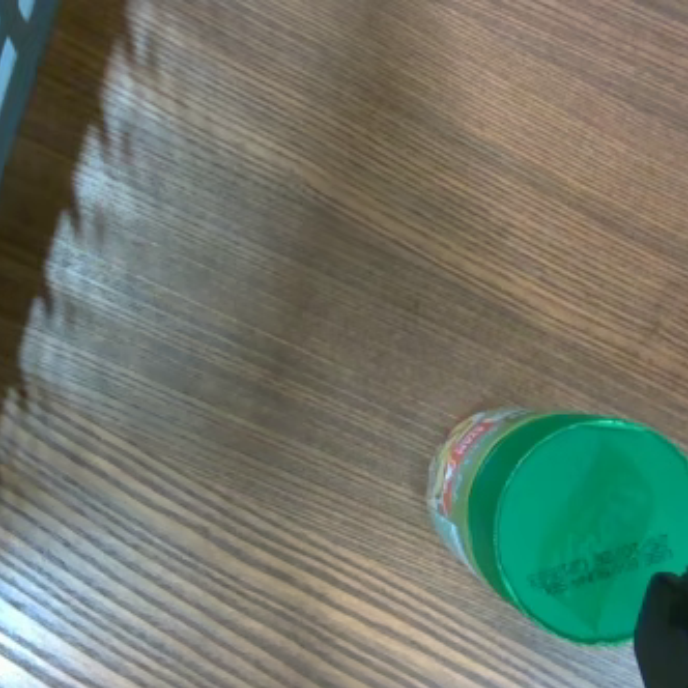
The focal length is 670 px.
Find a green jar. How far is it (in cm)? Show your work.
Pixel: (566, 504)
Endpoints: (494, 588), (650, 431)
Size in pixels = √((650 - 494)² + (588 - 431)²) = 221 px
Actual size ≈ 6.4 cm
Depth = focal length · actual size / size in pixels = 670 · 6.4 / 221 = 19.4 cm
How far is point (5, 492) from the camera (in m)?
0.269
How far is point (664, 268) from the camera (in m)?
0.281
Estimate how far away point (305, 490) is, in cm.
27.3
